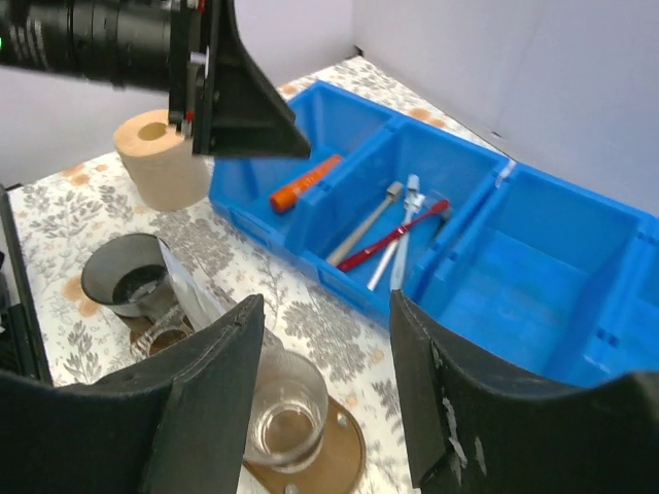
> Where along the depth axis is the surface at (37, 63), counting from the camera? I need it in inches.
9.7
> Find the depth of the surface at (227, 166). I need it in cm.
52.5
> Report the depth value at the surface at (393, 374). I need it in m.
0.446
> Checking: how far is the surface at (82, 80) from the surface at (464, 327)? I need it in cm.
43.3
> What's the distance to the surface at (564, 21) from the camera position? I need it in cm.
51.1
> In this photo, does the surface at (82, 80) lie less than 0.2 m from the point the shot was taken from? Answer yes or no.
no
